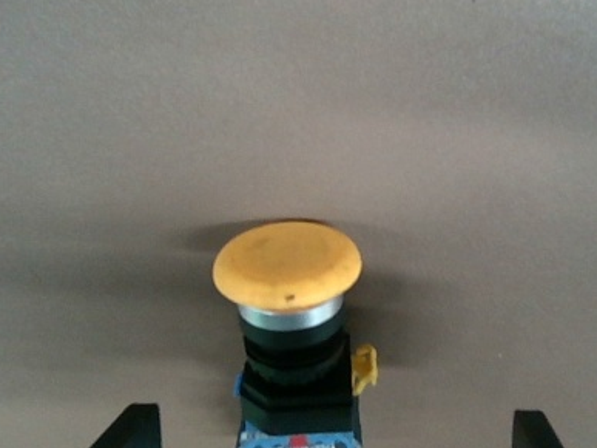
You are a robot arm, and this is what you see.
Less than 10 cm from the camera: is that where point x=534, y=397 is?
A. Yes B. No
B.
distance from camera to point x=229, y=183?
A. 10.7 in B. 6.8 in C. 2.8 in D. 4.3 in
B.
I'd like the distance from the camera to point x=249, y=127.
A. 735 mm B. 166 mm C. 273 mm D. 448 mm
B.
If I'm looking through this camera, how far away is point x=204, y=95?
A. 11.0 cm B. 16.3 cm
B.
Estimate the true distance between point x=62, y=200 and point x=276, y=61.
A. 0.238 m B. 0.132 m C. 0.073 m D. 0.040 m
C.
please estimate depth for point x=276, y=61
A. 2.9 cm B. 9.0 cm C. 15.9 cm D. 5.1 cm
C.
